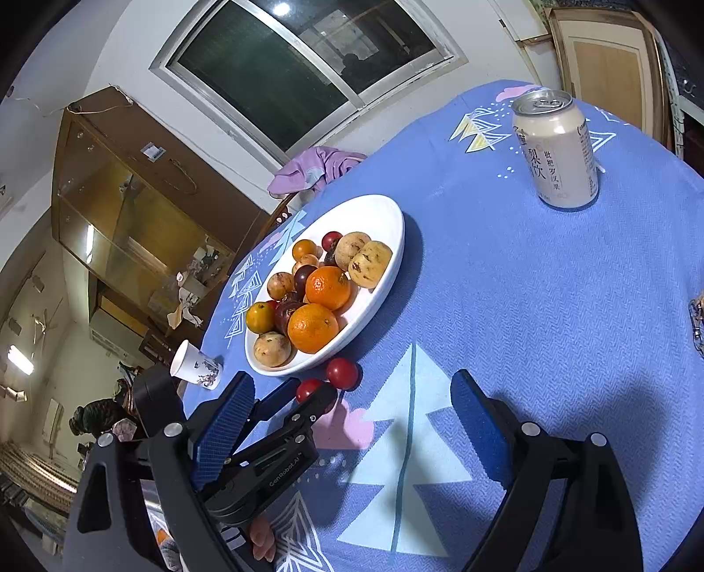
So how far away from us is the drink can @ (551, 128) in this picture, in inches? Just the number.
4.7

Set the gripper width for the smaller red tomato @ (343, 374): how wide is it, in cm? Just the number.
2.9

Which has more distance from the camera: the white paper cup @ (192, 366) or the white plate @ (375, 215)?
white paper cup

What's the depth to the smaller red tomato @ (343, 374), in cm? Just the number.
22.0

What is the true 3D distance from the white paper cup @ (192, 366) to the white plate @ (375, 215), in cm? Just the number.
37.8

